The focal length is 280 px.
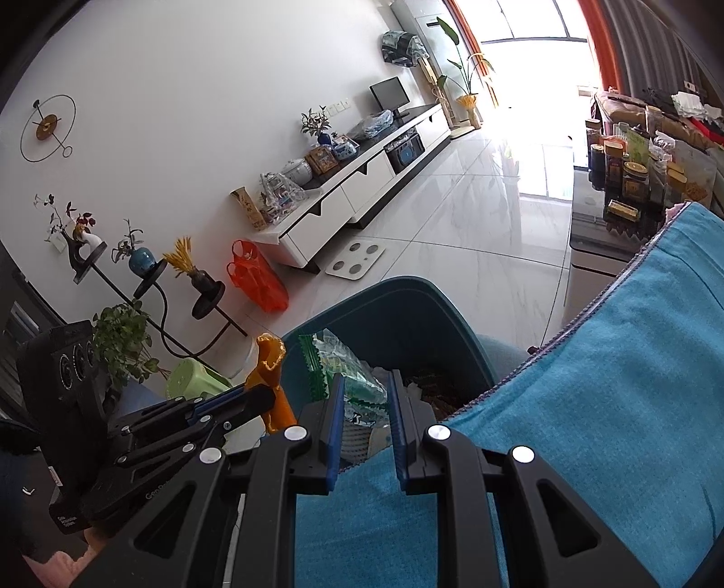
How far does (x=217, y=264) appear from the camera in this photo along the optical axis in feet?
4.711

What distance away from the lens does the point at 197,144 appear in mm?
1137

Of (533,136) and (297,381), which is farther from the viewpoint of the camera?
(533,136)

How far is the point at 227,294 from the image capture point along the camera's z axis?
1.520m

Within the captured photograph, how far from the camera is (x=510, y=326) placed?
88.5 centimetres

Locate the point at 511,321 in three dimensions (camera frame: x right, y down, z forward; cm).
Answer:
(52.1, 3.1, 89.5)

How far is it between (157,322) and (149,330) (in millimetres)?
75

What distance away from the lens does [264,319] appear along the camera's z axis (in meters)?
1.546

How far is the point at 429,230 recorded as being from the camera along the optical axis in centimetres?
143.2

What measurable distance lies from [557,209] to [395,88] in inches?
70.49

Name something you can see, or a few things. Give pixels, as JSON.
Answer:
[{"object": "green-printed plastic wrapper", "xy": [348, 375]}]

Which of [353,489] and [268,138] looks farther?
[268,138]

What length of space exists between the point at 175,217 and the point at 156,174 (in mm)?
289

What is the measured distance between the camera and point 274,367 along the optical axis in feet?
0.561

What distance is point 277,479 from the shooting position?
0.057 m

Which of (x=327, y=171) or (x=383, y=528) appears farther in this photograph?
(x=327, y=171)

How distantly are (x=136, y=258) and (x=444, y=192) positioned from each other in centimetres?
178.2

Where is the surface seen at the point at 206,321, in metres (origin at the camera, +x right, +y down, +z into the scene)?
(-0.940, 0.051, 1.464)
